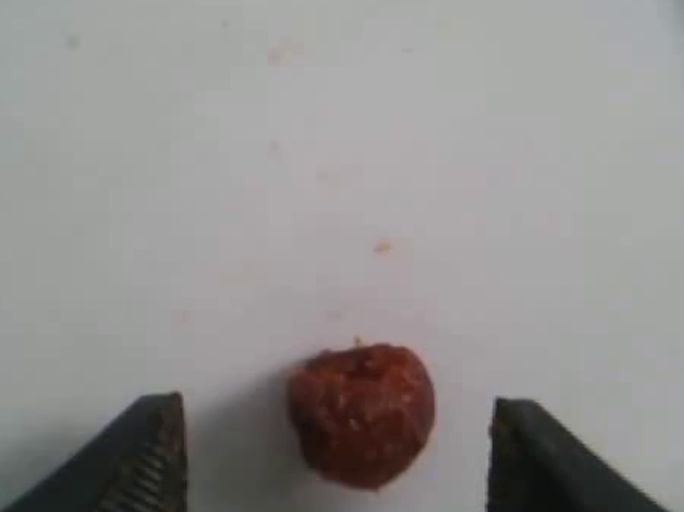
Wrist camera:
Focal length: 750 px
What width must the gripper clear to close on the loose date?
(A) 0.049 metres
(B) 0.013 metres
(C) 0.025 metres
-> C
Find the depth of the loose date.
(A) 0.077 metres
(B) 0.119 metres
-> B
